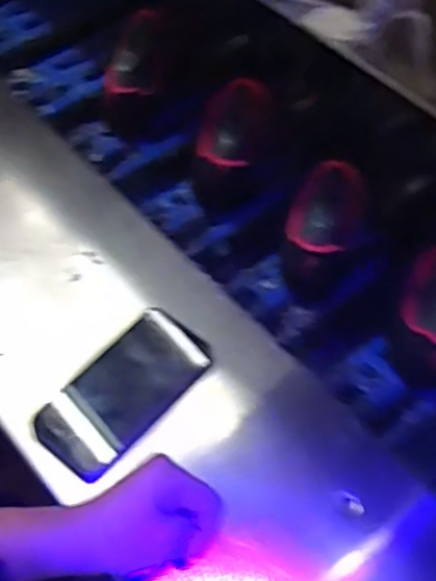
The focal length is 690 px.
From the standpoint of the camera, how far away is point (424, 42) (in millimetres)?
918

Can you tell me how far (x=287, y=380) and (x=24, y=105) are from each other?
1.646 ft

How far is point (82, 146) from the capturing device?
862 millimetres

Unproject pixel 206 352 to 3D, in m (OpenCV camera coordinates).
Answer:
(-0.011, 0.057, 0.632)

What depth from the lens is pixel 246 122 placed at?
0.776 metres

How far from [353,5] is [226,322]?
0.458 m

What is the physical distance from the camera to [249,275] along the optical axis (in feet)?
2.444

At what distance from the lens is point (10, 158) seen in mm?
810

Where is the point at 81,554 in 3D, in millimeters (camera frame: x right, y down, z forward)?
(-92, 179, 446)

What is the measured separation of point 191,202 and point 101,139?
0.157m

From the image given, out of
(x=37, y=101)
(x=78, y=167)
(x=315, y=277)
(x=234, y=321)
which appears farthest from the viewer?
(x=37, y=101)

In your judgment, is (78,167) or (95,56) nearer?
(78,167)

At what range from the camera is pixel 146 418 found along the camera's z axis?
0.582m

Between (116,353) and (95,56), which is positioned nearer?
(116,353)

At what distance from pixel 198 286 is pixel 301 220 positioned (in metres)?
0.121

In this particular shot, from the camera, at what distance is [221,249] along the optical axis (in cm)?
78.4

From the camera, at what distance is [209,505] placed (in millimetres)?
472

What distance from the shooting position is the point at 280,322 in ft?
2.286

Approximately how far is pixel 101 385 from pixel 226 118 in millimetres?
348

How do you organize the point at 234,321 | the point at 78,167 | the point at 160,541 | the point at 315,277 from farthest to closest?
the point at 78,167
the point at 315,277
the point at 234,321
the point at 160,541

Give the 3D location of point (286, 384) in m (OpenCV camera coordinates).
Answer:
(0.062, 0.086, 0.625)

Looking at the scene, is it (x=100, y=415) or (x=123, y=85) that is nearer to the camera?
(x=100, y=415)

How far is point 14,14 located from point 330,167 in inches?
23.26
